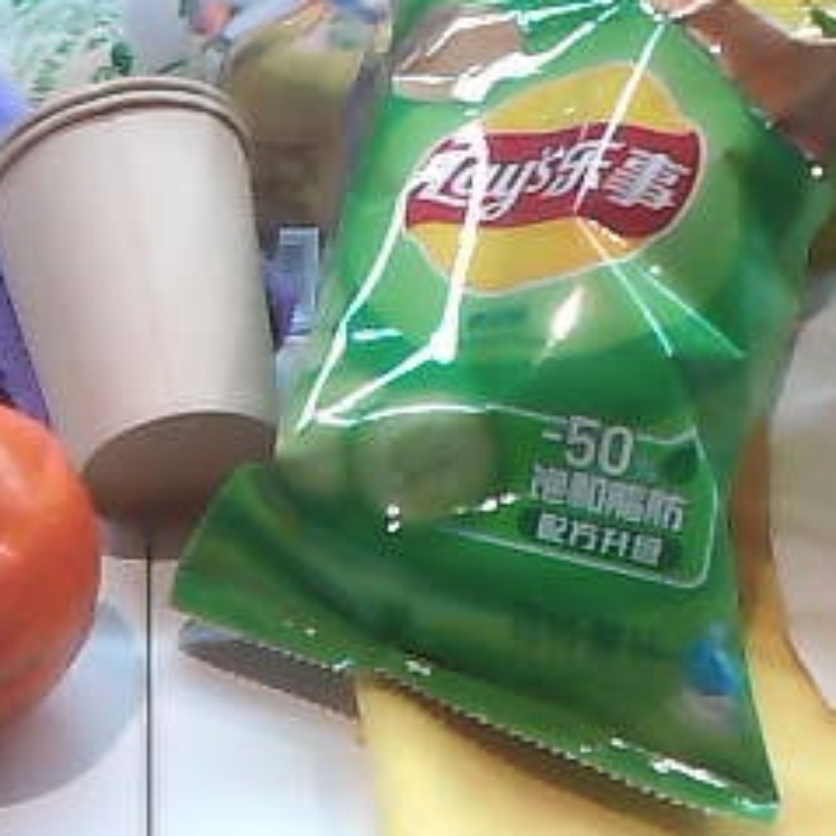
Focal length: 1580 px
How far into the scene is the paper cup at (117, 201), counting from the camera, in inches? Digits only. 16
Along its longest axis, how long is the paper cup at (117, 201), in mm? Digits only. 111
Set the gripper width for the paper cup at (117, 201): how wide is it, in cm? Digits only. 6
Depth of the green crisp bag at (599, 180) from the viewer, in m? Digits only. 0.34
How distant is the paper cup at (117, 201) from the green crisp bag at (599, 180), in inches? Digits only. 5
